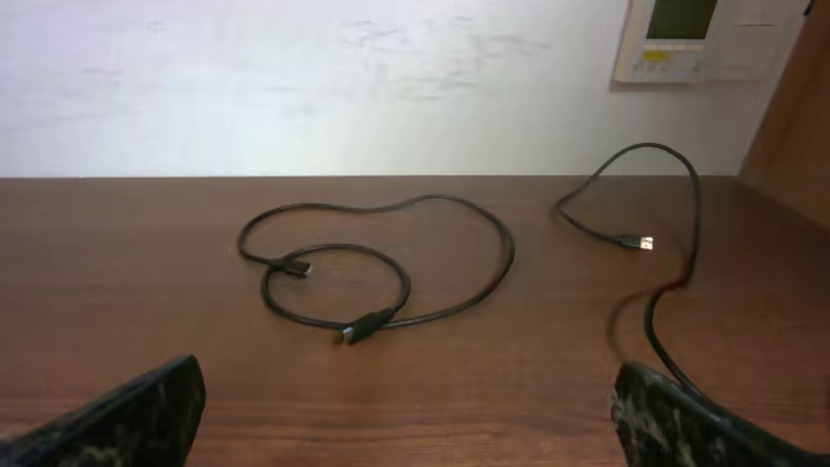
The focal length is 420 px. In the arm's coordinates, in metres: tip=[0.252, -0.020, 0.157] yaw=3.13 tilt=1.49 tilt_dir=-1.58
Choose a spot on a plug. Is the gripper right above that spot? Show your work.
Plug: at (361, 328)
Going straight down, the gripper lands: below the image
Gap right in the image ≈ -0.039 m
Gap up in the image ≈ 0.189 m
Image right, in the arm's axes = (cos(yaw), sin(yaw)) = (cos(3.13), sin(3.13)) = (-1.000, 0.012)
Image up, in the arm's axes = (-sin(yaw), cos(yaw)) = (-0.012, -1.000)
Move = gap right · image right + gap up · image up = -0.039 · (-1.000, 0.012) + 0.189 · (-0.012, -1.000) = (0.037, -0.189) m
Goal = tip + move = (0.252, -0.020) + (0.037, -0.189) = (0.289, -0.209) m
Length of the move = √(0.037² + (-0.189)²) = 0.193 m
Lined up (within 0.02 m)? 0.193 ≥ 0.02, so no
